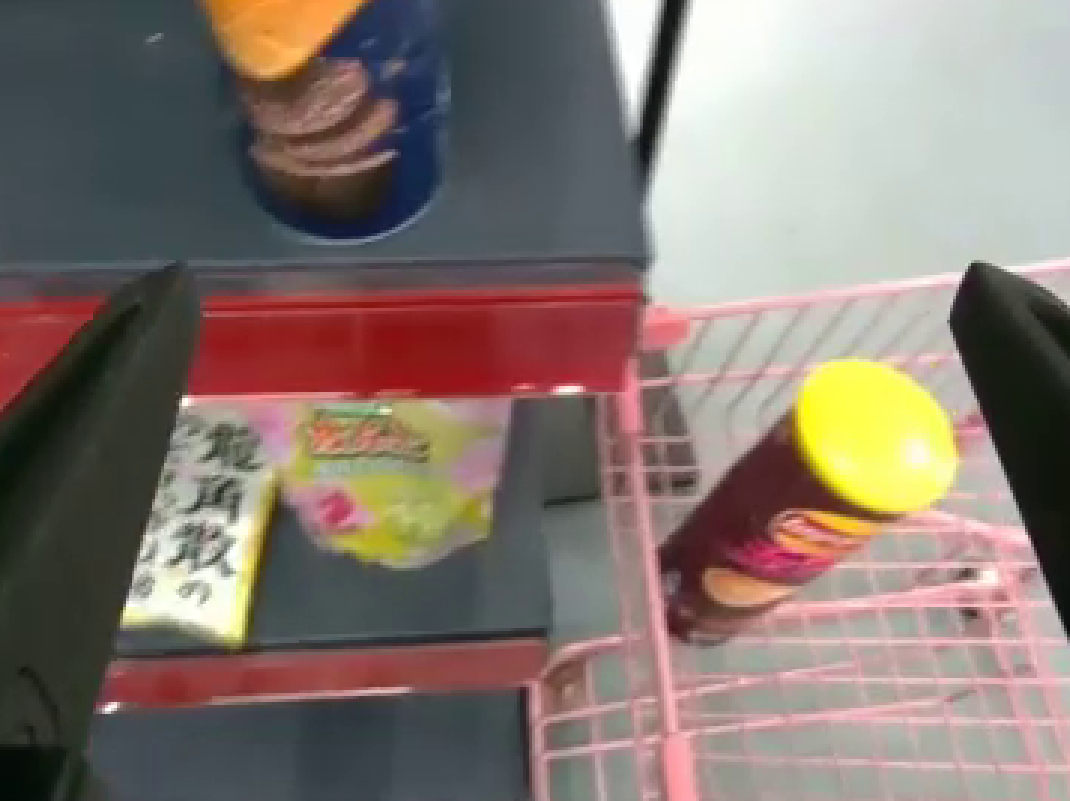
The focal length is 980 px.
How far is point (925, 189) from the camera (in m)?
1.621
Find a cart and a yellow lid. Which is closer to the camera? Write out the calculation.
Cart: pixel (889, 721), depth ≈ 108.4 cm
Yellow lid: pixel (874, 422), depth ≈ 40.2 cm
Compare the depths: 40.2 < 108.4
Closer: yellow lid
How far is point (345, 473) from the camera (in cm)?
60.1
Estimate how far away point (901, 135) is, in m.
1.682
